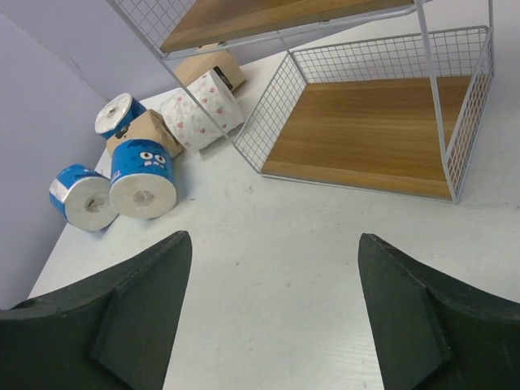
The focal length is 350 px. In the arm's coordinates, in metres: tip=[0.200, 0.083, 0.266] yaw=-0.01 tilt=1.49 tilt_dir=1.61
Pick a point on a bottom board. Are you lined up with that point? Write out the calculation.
Bottom board: at (358, 138)
Going straight down, the gripper lands at: (411, 351)
Gap right in the picture: about -0.014 m
Gap up in the picture: about 0.284 m
Picture right, in the arm's axes = (cos(yaw), sin(yaw)) = (cos(-0.01), sin(-0.01)) = (1.000, -0.010)
Picture up, in the arm's axes = (-sin(yaw), cos(yaw)) = (0.010, 1.000)
Move = gap right * picture right + gap up * picture up = -0.014 * (1.000, -0.010) + 0.284 * (0.010, 1.000) = (-0.011, 0.284) m
New position = tip + move = (0.200, 0.083) + (-0.011, 0.284) = (0.189, 0.367) m
Distance to move = sqrt((-0.011)^2 + 0.284^2) = 0.284 m
Lined up (within 0.02 m)? 0.284 >= 0.02, so no
